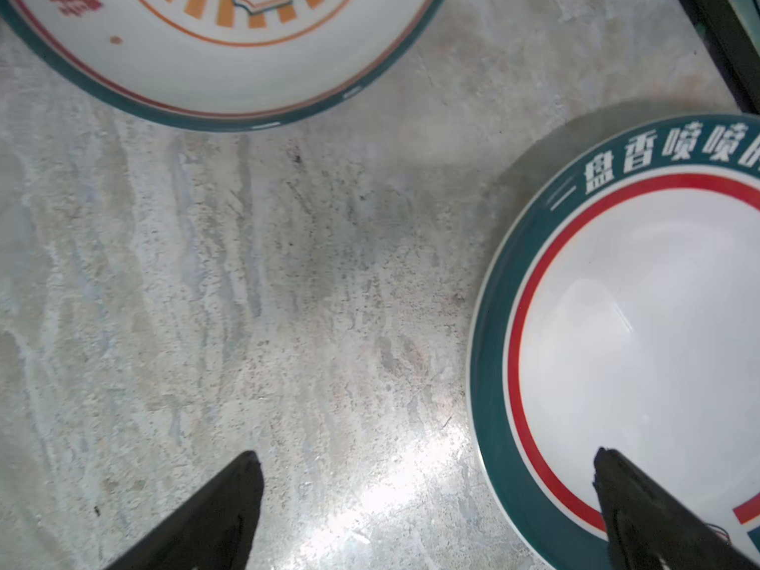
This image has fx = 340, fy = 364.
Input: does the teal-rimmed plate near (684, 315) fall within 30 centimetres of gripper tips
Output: Yes
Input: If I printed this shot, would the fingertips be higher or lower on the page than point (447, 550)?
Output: Higher
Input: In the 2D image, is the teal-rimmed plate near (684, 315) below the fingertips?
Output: No
